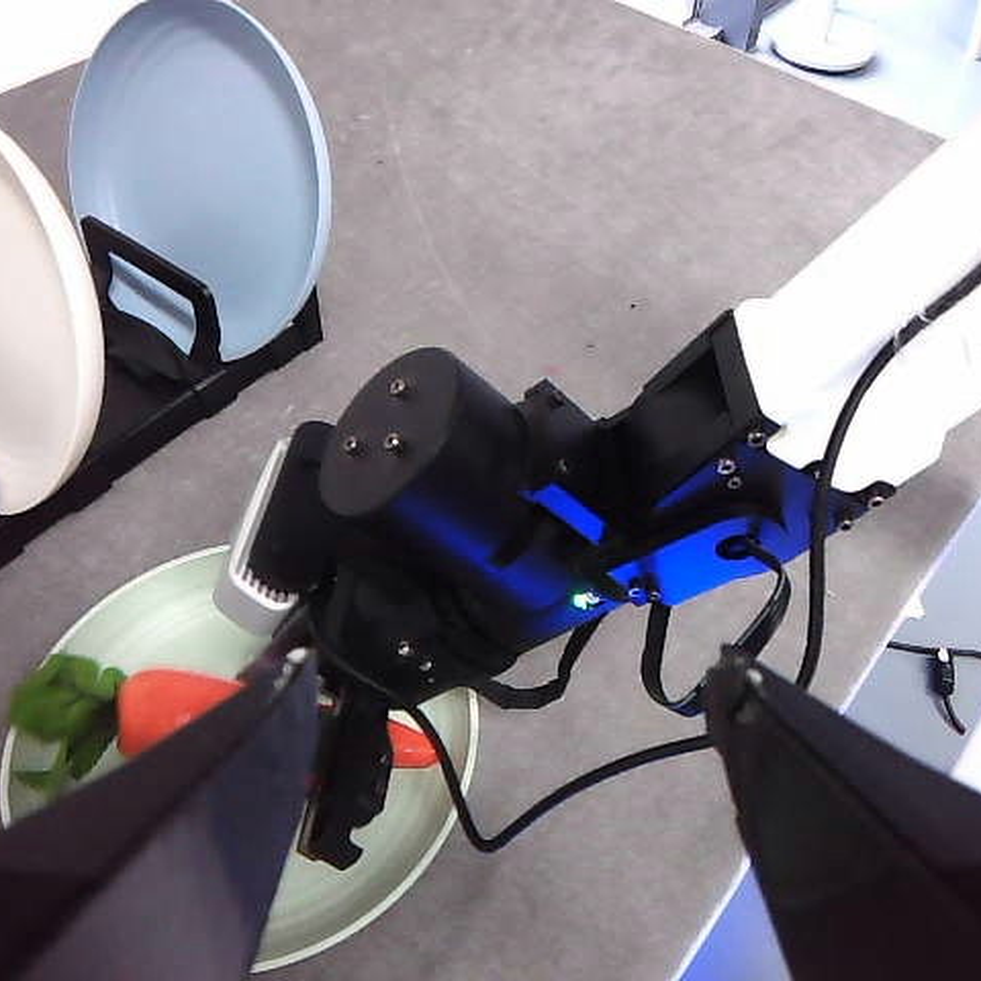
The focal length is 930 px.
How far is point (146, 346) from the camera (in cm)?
55.5
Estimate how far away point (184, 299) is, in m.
0.55
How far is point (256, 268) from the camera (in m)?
0.55
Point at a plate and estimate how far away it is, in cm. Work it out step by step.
Location: (199, 152)
Edge pixels: (96, 50), (319, 267)
Span in the image = √((319 - 96)² + (267 - 50)²) = 311 px
True span ≈ 18.3 cm
Depth = focal length × true span / span in the image = 930 × 18.3 / 311 = 54.7 cm
